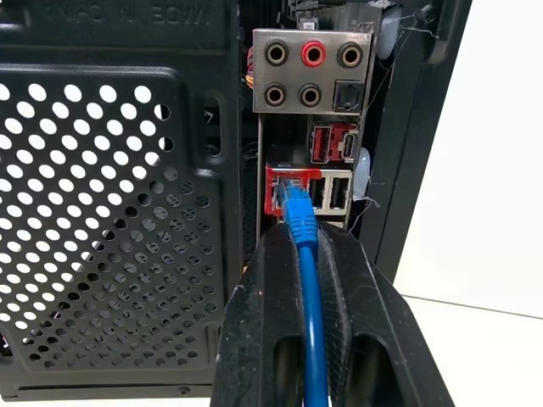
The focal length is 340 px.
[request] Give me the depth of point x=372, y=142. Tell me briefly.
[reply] It's about 11.5 cm away.
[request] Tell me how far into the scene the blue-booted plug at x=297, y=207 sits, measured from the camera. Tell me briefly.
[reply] It's roughly 10.2 cm from the lens.
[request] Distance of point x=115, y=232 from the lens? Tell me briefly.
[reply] Its depth is about 12.6 cm.
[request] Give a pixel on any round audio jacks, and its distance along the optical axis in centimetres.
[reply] x=313, y=53, 10.2 cm
